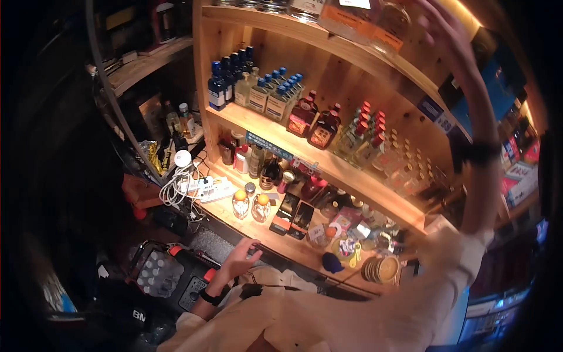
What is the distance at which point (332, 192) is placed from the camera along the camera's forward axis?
2.509 feet

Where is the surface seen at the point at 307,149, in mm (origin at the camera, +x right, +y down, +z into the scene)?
(93, -87, 580)

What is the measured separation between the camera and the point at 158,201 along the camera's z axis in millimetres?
987

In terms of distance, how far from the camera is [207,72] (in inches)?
18.79

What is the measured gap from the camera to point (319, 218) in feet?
2.844

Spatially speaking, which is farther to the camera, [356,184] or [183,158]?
[183,158]

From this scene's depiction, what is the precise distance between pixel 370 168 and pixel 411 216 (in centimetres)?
25.5

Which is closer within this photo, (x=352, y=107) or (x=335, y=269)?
(x=352, y=107)

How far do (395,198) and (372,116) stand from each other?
0.311 meters

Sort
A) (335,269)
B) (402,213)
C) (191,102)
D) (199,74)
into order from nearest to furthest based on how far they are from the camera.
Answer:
(199,74) < (402,213) < (335,269) < (191,102)

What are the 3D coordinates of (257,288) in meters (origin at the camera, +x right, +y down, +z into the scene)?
(-0.065, 0.331, 0.449)

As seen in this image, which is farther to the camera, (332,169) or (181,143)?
(181,143)

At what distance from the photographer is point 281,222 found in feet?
2.574

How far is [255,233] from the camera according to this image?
0.789 metres

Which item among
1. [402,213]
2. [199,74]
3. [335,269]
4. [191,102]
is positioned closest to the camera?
[199,74]

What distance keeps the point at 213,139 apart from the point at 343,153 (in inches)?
22.26

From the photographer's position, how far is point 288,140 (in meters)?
0.587

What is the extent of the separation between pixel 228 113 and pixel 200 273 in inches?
28.90

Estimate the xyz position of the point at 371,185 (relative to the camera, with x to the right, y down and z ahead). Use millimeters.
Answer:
(323, 34, 569)

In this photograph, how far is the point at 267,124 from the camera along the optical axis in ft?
1.979

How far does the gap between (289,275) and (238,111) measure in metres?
0.627

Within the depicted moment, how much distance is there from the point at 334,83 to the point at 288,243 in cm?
70.7

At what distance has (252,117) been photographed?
1.968 ft
